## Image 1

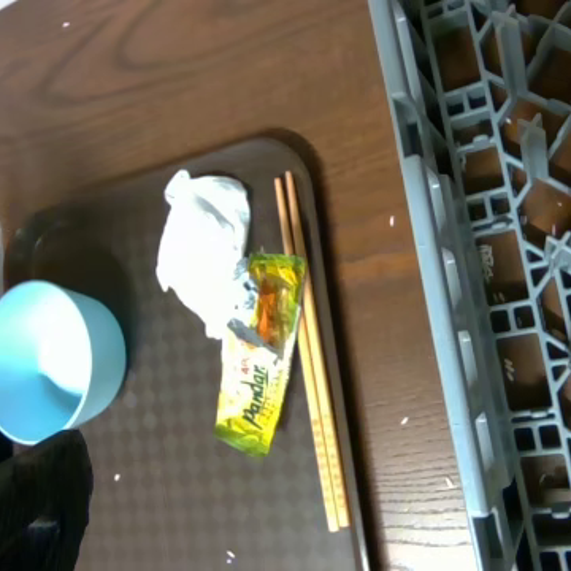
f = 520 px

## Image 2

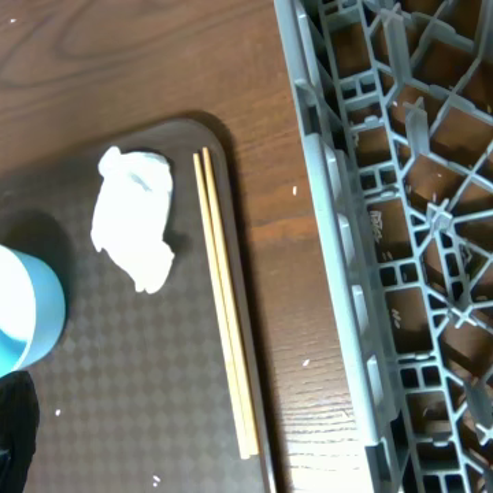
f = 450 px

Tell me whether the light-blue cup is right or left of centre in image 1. Left
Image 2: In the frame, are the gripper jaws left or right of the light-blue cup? Right
